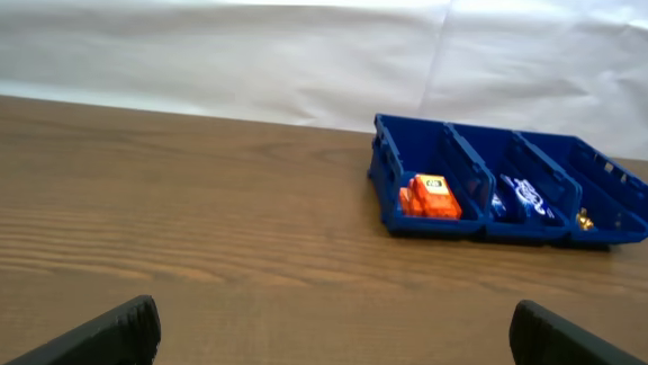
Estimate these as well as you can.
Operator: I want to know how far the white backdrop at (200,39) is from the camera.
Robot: 530 millimeters
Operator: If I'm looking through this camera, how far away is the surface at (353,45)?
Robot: 544 millimeters
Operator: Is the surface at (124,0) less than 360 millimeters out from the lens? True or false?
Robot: false
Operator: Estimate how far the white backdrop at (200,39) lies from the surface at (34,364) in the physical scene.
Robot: 538 millimeters
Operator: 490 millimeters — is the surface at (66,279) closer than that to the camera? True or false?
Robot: true
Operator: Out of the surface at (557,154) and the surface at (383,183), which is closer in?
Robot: the surface at (383,183)
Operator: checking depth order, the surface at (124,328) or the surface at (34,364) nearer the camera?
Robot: the surface at (34,364)
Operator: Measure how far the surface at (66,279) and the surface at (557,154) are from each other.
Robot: 590 millimeters
